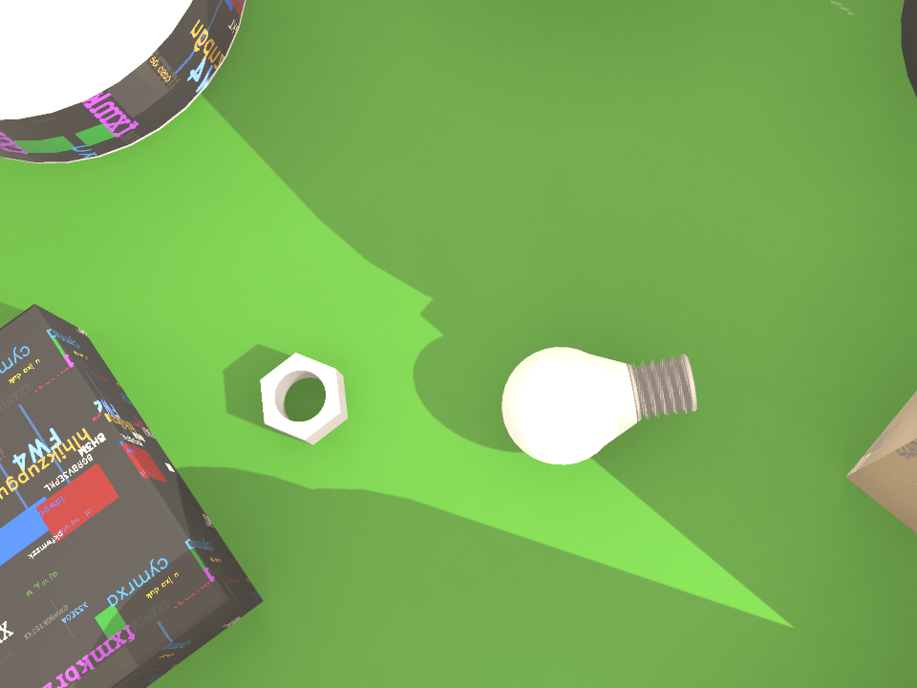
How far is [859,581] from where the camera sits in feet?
0.837

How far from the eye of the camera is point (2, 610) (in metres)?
0.244

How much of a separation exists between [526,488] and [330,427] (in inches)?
1.69

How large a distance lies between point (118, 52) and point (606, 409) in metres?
0.120

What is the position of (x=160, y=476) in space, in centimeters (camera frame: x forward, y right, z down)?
(25.7, -5.9, 2.6)

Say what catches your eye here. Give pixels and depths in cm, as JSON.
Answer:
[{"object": "nut", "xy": [284, 381], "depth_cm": 26.9}]

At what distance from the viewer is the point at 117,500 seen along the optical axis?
9.68 inches

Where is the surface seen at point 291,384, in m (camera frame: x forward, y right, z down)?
(0.275, -0.036, 0.009)

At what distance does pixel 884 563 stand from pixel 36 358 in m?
0.173

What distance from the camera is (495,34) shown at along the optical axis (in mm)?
287

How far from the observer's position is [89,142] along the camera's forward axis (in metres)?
0.278

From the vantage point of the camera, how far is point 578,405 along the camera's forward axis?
245mm

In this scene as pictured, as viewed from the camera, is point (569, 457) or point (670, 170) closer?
point (569, 457)

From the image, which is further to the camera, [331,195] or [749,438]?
[331,195]

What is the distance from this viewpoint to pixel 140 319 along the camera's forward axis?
28.2cm

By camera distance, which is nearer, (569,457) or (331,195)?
(569,457)

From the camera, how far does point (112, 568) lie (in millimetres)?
243

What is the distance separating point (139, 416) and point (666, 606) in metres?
0.118
